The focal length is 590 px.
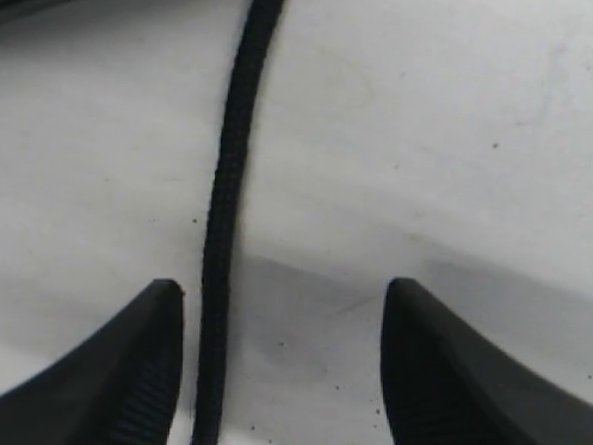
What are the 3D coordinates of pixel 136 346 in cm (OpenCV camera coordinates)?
(-2.4, 1.8, 8.8)

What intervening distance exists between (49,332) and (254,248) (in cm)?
6.4

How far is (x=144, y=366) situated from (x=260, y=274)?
64mm

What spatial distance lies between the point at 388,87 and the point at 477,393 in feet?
0.253

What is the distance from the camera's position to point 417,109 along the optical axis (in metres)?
0.136

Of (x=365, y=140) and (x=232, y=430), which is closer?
(x=365, y=140)

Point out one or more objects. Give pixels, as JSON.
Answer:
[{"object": "cord", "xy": [233, 150]}]

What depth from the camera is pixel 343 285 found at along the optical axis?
0.151 meters

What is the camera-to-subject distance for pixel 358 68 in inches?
5.27

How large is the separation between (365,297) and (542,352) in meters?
0.045

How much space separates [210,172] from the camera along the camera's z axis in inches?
5.71

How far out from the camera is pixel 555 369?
6.03 inches

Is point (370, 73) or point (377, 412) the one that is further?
point (377, 412)

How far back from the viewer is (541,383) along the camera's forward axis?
0.270 feet

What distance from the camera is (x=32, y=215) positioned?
0.501 feet

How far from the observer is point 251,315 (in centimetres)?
15.7

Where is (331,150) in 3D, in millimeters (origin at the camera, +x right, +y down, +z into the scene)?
(8, -17, 141)
